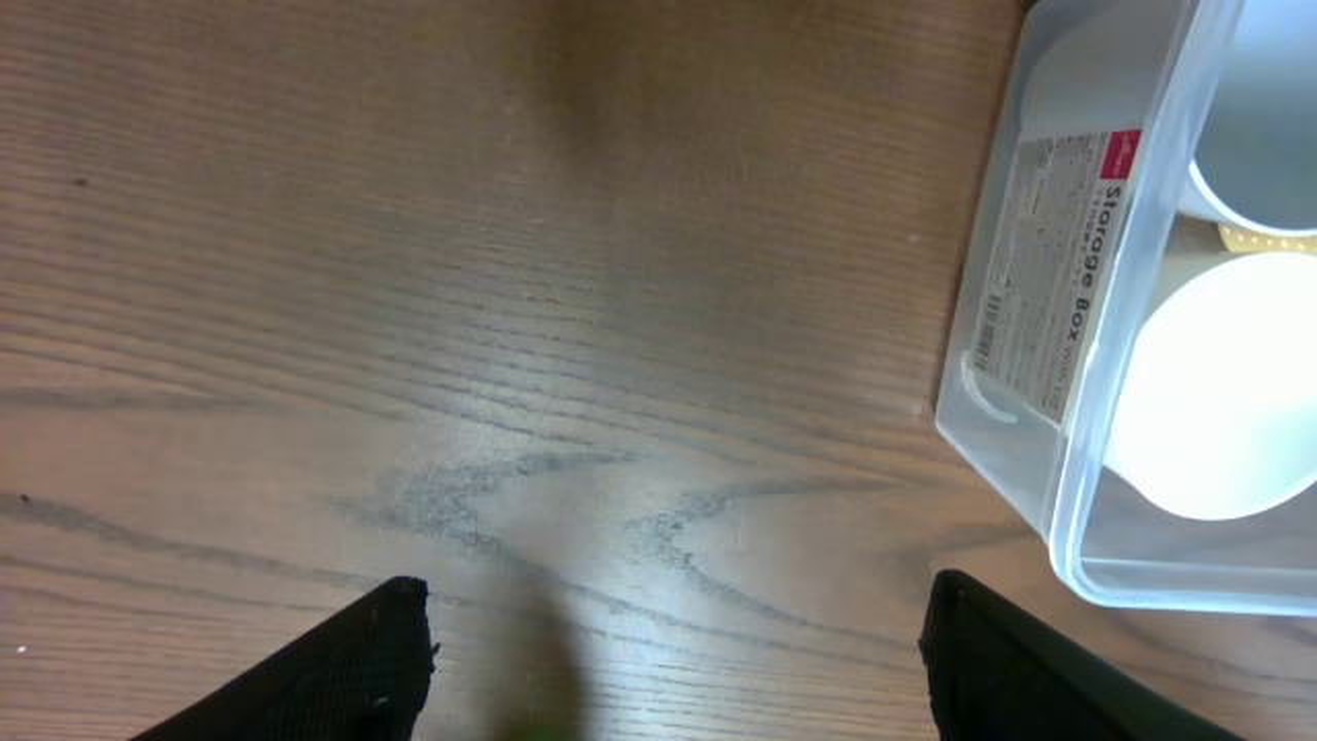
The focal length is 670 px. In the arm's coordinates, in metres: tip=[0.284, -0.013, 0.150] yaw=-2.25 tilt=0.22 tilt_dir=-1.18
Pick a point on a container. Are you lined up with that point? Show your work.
Container: pixel (1085, 202)
Where the gripper would land: (615, 348)
Error right in the image ≈ 0.127 m
Error up in the image ≈ 0.055 m
Image right, in the arm's axes = (cos(yaw), sin(yaw)) = (cos(-2.25), sin(-2.25)) = (-0.628, -0.778)
Image up, in the arm's axes = (-sin(yaw), cos(yaw)) = (0.778, -0.628)
Move = error right * image right + error up * image up = 0.127 * (-0.628, -0.778) + 0.055 * (0.778, -0.628) = (-0.037, -0.133) m
New position = tip + move = (0.284, -0.013) + (-0.037, -0.133) = (0.247, -0.146) m
Length of the move = sqrt((-0.037)^2 + (-0.133)^2) = 0.138 m
Lined up (within 0.02 m)? 0.138 >= 0.02, so no
